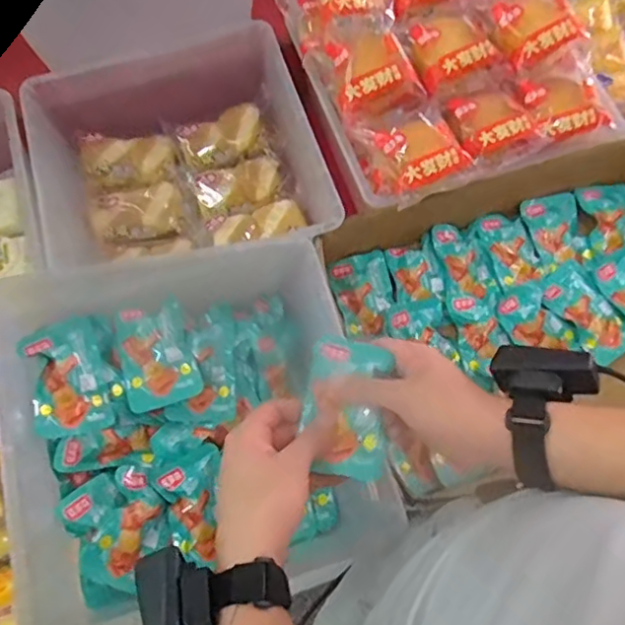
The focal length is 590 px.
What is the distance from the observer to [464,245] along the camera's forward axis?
0.66m

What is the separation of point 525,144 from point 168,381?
1.444ft

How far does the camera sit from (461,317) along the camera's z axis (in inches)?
24.65

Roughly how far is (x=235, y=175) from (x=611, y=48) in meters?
0.52

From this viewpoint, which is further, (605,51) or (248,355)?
(605,51)

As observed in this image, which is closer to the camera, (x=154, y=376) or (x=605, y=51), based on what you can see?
(x=154, y=376)

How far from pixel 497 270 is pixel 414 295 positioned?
0.10 meters

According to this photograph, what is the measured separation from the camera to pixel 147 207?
71.7 centimetres

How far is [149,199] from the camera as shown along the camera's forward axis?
0.72m

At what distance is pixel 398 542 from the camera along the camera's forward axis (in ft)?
1.58

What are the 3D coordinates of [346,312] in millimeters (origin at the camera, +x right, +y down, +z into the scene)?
(37, -1, 636)

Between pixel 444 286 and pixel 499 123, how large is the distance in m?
0.18

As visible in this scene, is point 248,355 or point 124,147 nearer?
point 248,355

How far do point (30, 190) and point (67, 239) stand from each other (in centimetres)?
6.2

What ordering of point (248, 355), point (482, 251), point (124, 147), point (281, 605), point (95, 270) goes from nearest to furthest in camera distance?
point (281, 605)
point (95, 270)
point (248, 355)
point (482, 251)
point (124, 147)

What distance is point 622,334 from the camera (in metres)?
0.63

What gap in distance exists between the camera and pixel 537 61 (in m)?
0.62

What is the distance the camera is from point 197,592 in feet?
1.15

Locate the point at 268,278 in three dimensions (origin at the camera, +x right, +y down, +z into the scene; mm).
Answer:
(-46, -36, 619)

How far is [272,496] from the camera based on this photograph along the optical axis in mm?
396

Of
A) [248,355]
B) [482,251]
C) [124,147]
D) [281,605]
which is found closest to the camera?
[281,605]

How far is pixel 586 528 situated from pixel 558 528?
19 millimetres

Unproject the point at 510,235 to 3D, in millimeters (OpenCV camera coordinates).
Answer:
(221, -87, 657)
